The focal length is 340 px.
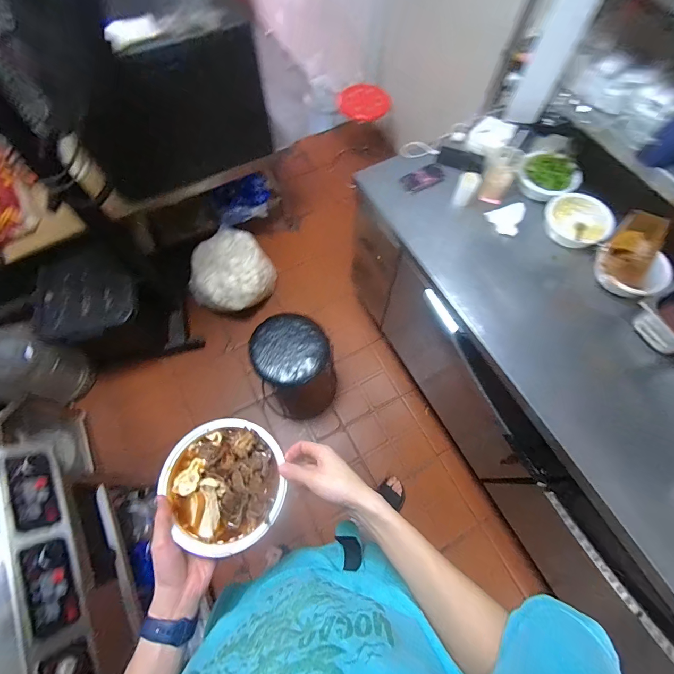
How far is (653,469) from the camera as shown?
89.3 centimetres

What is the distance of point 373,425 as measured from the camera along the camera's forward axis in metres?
1.584

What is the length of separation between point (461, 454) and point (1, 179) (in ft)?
6.699

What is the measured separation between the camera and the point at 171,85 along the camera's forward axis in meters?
1.111

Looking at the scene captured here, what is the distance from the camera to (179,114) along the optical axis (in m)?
1.208

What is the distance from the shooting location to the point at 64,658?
57.6 centimetres

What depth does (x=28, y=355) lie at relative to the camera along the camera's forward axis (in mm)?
1267

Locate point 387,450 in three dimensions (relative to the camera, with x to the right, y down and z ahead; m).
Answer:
(0.230, 0.513, 1.547)

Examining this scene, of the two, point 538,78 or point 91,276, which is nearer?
point 538,78

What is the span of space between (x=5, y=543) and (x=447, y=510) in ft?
4.480

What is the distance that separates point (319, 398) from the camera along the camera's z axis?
1604 millimetres

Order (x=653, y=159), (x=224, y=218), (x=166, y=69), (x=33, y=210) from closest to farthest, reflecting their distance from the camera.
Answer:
1. (x=653, y=159)
2. (x=166, y=69)
3. (x=33, y=210)
4. (x=224, y=218)

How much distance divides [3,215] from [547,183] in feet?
5.934

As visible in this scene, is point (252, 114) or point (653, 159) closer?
point (653, 159)

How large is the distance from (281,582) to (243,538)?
0.076 meters

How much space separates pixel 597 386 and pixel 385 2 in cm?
220.5

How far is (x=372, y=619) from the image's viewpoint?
31.4 cm

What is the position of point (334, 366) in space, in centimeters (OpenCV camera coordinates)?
(-1.4, 14.0, 162.5)

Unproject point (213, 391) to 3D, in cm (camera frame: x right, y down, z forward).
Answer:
(-57.8, 25.5, 160.1)

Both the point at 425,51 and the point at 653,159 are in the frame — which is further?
the point at 425,51

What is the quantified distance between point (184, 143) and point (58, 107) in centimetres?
45.1

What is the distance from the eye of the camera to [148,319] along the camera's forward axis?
1675 millimetres

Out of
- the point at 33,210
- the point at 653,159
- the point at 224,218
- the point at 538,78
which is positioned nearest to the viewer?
the point at 653,159
